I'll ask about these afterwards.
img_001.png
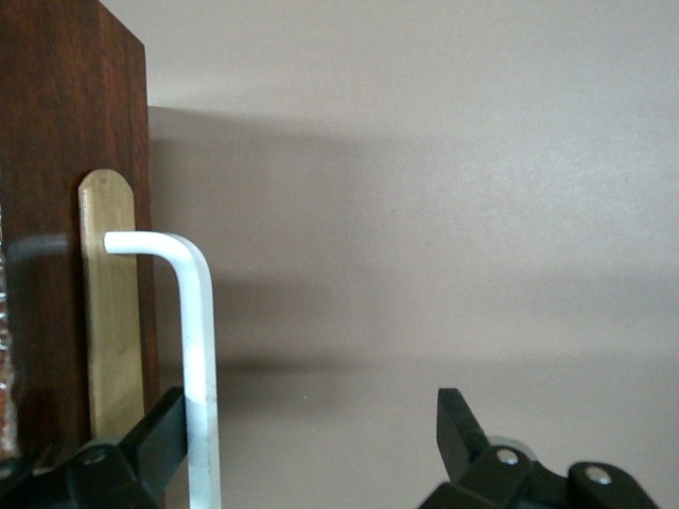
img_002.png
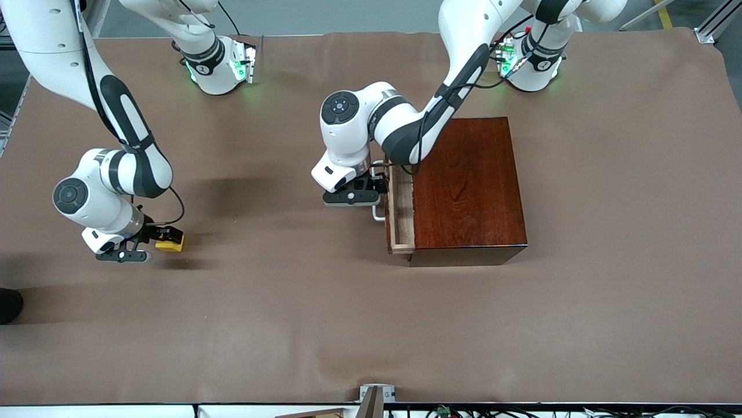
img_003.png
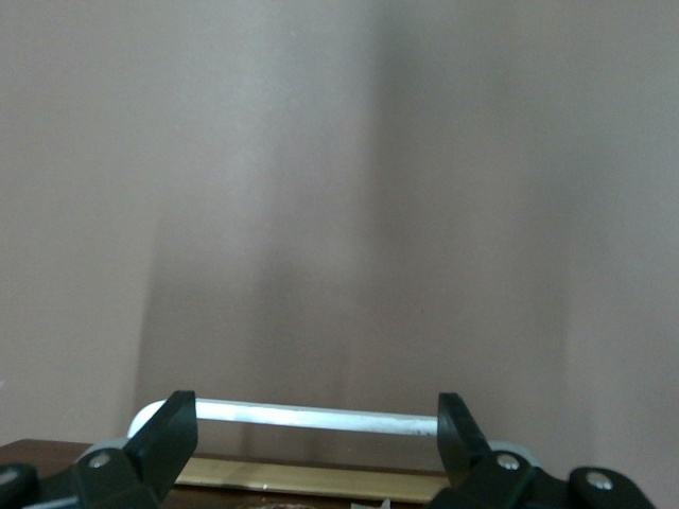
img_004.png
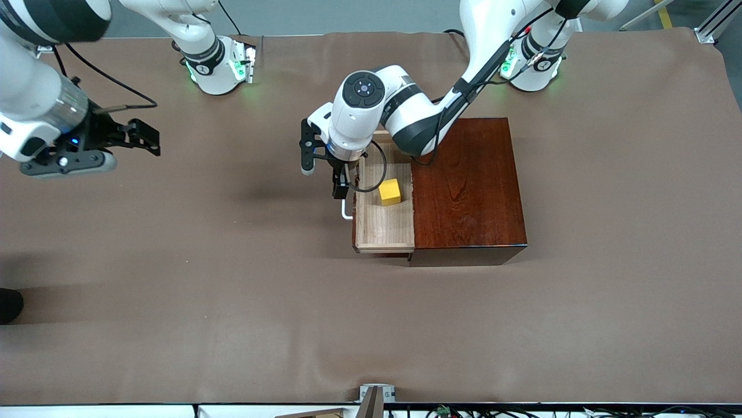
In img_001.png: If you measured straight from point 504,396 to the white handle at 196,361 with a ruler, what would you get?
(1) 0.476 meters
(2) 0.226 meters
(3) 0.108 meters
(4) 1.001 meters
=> (2)
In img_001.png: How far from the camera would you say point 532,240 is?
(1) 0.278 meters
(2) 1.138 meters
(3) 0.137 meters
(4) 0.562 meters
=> (1)
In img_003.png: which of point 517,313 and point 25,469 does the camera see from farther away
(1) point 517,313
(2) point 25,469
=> (1)
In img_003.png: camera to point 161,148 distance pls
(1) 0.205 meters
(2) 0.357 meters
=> (2)
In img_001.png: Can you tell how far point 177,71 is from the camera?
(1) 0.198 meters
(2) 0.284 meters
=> (2)
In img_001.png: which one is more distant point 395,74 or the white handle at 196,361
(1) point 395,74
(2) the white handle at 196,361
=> (1)
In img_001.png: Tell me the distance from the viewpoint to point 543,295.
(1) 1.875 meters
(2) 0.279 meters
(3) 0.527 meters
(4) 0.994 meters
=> (2)
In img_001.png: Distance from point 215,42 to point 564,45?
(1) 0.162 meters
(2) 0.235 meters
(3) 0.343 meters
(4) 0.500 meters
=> (2)
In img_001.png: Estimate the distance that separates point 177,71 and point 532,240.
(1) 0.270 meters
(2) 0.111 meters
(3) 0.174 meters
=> (1)
